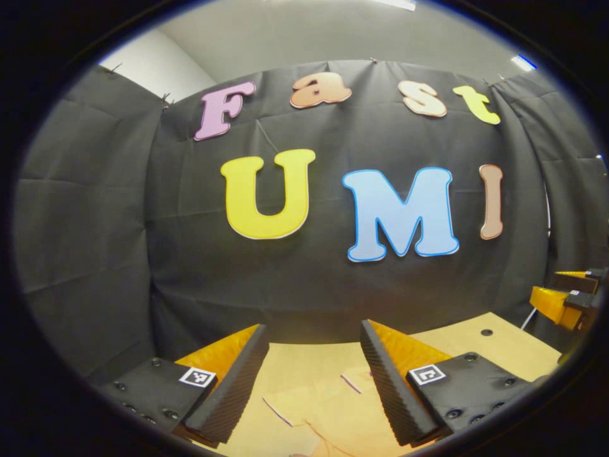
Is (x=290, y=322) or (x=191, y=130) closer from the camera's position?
(x=290, y=322)

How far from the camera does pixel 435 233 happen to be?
2.103ft

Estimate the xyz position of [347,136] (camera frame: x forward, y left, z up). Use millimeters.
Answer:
(733, -169, 423)

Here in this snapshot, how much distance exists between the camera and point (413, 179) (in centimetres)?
67.3

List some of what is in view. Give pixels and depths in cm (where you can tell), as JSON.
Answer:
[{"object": "pale tan shirt", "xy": [320, 412]}, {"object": "black cloth wall", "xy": [320, 279], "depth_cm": 69.9}, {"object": "wooden table", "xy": [504, 349]}]

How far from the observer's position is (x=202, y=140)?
81.4 cm

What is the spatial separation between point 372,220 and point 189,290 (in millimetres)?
807

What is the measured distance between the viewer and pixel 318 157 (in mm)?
746

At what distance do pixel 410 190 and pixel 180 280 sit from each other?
1035 mm

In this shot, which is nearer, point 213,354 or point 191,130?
point 213,354

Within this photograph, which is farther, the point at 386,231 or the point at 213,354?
the point at 386,231

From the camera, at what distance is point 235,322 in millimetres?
720

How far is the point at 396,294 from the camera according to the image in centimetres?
65.2

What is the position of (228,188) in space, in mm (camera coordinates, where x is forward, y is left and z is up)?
(757, 306, 180)

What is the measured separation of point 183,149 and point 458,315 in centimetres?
158.0

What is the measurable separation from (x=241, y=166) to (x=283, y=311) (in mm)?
665

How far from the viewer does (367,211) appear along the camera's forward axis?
0.67 metres

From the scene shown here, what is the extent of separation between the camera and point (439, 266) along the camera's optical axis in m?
0.64
